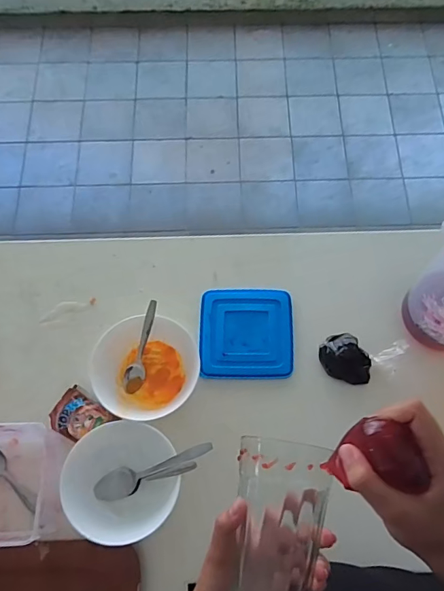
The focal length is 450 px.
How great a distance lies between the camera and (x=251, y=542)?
1.221 ft

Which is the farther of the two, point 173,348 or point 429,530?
point 173,348

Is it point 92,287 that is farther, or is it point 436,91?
point 436,91

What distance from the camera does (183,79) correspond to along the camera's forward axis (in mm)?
1855

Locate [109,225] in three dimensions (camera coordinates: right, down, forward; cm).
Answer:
(-40.2, -24.4, 166.8)

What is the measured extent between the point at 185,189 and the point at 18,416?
3.980ft

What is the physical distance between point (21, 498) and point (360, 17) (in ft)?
7.299

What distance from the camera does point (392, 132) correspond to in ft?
5.738

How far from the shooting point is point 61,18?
2.032 metres

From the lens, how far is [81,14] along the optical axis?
2.035 meters

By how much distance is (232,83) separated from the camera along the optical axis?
6.061 ft

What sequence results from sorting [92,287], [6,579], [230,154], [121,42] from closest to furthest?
[6,579] → [92,287] → [230,154] → [121,42]

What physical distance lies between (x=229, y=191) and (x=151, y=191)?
11.24 inches

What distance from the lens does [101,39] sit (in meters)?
1.962

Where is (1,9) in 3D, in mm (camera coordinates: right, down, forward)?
(-903, -1167, 2011)

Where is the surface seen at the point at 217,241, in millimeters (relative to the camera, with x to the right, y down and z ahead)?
(-6, -83, 727)

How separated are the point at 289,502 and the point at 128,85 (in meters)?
1.817

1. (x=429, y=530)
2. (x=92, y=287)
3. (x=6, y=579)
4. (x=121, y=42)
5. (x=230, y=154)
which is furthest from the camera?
(x=121, y=42)

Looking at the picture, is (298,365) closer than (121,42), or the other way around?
(298,365)

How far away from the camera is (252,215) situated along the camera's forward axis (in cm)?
161.3

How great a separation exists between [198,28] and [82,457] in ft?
6.288

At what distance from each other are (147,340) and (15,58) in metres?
1.804

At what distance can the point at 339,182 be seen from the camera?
5.383 feet
